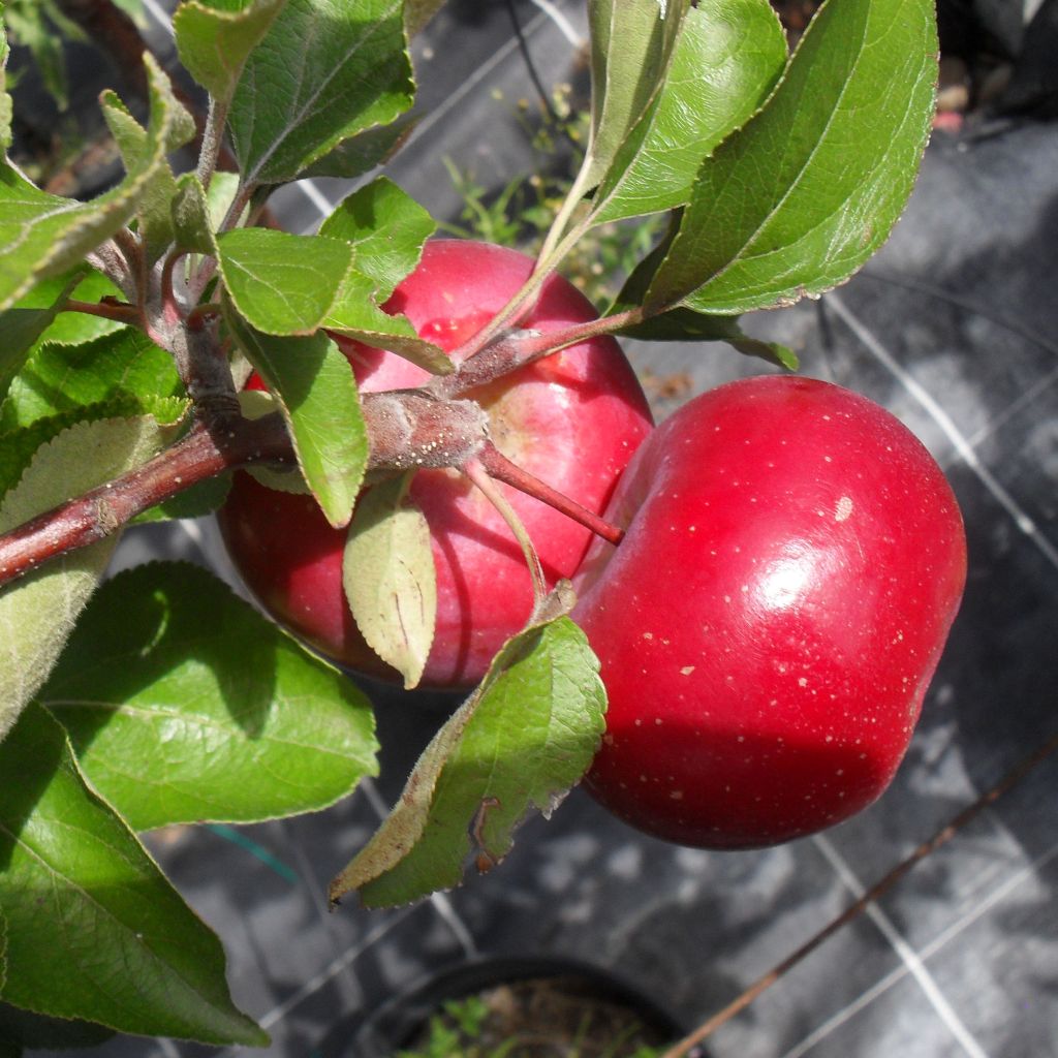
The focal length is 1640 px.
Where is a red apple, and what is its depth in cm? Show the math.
Position in the image: (767, 612)
Edge pixels: (701, 843), (834, 386)
Span in pixels = √((834 − 701)² + (843 − 386)²) = 476 px
Real span ≈ 7.3 cm
Distance from the camera = focal length × real span ÷ span in pixels = 1640 × 7.3 ÷ 476 = 25.2 cm
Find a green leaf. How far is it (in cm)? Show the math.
Position in the image: (205, 706)
Edge pixels: (68, 646), (372, 773)
Span in pixels = √((372 − 68)² + (773 − 646)²) = 329 px
Real span ≈ 5.6 cm
Distance from the camera = focal length × real span ÷ span in pixels = 1640 × 5.6 ÷ 329 = 27.9 cm
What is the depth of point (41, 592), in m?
0.219
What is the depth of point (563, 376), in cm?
27.7
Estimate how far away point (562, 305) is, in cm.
27.9
